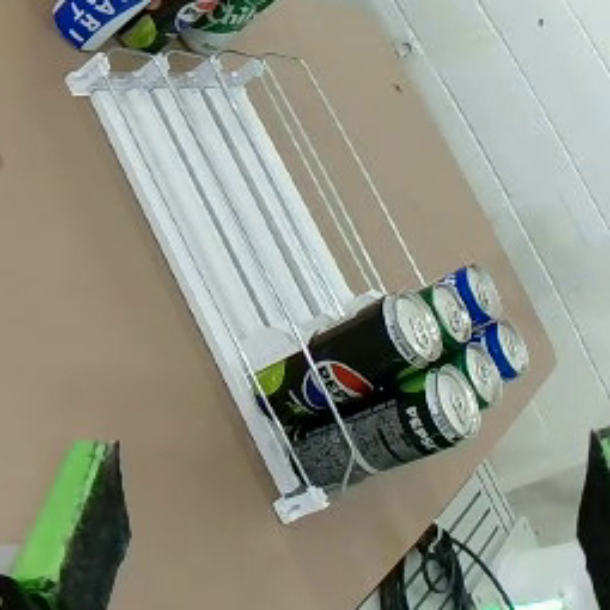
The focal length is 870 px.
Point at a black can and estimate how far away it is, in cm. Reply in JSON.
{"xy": [388, 338], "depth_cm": 55.6}
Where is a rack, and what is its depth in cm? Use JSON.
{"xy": [245, 245], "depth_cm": 72.2}
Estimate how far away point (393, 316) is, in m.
0.563
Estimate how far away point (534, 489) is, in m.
2.063
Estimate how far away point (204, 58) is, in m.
0.832
